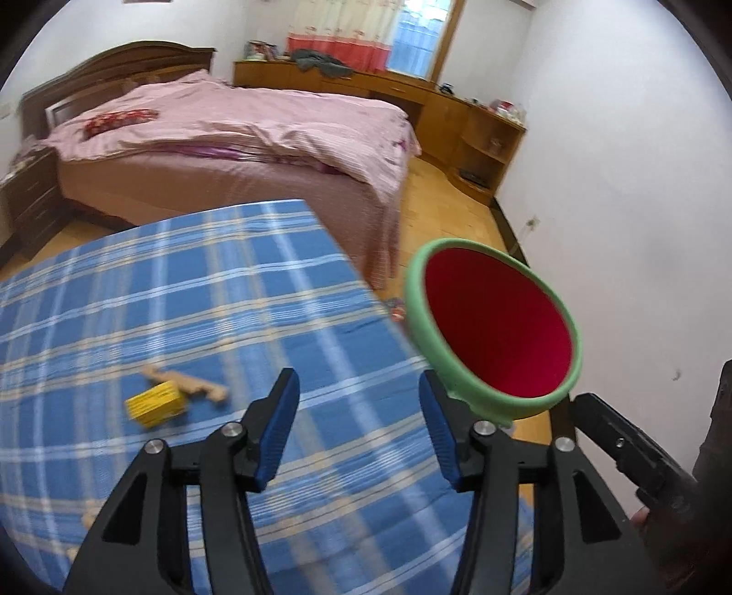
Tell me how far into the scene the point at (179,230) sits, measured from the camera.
The depth is 30.1 centimetres.

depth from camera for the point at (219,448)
6.4 centimetres or so.

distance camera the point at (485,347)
Estimated at 44.8 centimetres.

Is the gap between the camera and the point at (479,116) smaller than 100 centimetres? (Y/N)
N

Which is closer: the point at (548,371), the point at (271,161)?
Pretty sure it's the point at (548,371).

